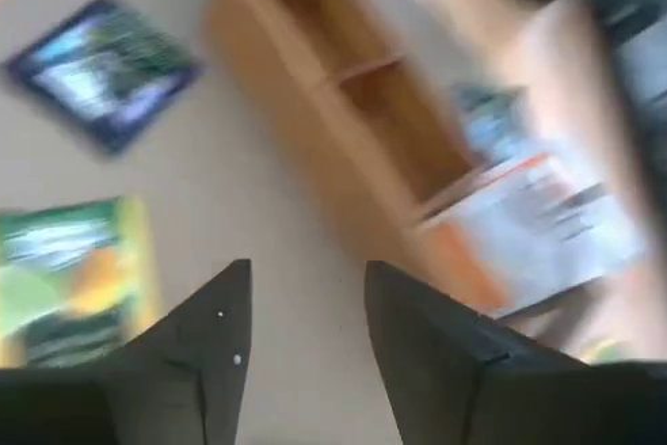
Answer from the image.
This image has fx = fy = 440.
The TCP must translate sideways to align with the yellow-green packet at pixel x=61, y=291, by 94 mm to the left.
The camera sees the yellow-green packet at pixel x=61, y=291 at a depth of 173 mm.
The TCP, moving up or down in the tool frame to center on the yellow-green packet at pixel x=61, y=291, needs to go 37 mm down.
